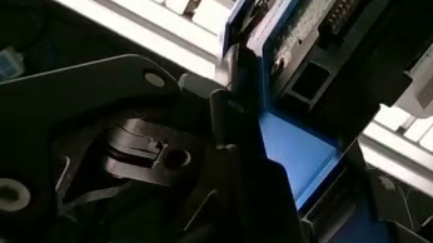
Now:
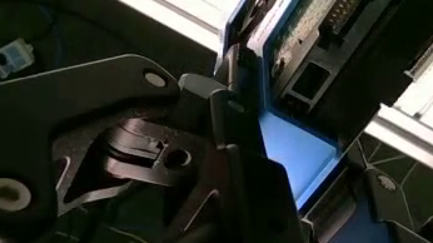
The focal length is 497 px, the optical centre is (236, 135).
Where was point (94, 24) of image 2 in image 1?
[87, 32]
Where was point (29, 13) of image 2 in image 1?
[19, 21]
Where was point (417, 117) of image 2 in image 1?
out of view
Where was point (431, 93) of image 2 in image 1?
out of view
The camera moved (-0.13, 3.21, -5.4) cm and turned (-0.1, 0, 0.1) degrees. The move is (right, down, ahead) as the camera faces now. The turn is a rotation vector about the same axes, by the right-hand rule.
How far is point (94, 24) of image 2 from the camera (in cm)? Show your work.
In image 1: (87, 32)
Lens distortion: small
With the camera's turn undone = (87, 32) rotated by (0.1, 0, -0.1) degrees = (87, 31)
Disparity in x = 87 − 94 = -7 px, too small to triangulate
Estimated depth ≈ 129.3 cm
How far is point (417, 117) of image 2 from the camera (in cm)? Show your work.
In image 1: out of view, so can't triangulate
Estimated depth ≈ 47.9 cm
